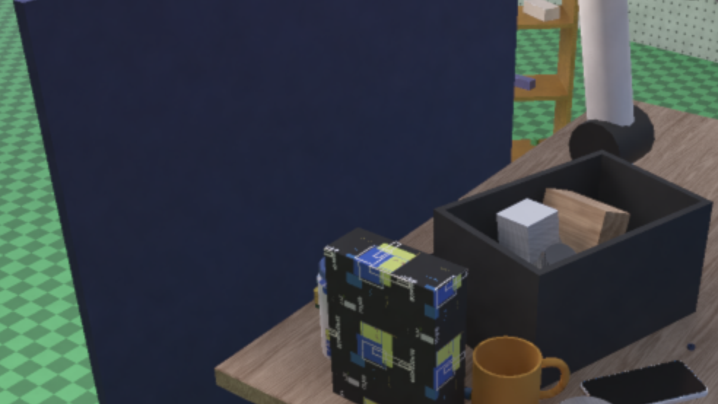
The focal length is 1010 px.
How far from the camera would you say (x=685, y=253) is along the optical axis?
4.204 ft

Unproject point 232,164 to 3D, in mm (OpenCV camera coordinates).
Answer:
(-191, -57, 1562)

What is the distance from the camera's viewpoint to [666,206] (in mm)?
1332

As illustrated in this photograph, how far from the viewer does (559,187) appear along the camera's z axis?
1.387 meters

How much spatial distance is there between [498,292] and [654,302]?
0.750 ft

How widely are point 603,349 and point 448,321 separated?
28.2cm

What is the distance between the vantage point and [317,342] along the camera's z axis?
1.326m

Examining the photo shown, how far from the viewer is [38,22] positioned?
4.046 feet

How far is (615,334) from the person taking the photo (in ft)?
4.142

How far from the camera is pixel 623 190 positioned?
4.571 feet

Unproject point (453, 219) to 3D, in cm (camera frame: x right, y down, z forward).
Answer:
(11.7, 2.2, 125.6)

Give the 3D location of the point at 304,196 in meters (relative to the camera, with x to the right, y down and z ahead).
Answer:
(-0.092, -0.009, 1.723)

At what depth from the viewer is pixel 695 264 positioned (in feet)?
4.283

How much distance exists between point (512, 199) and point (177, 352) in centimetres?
58.7

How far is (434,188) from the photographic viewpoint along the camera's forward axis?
2057 millimetres
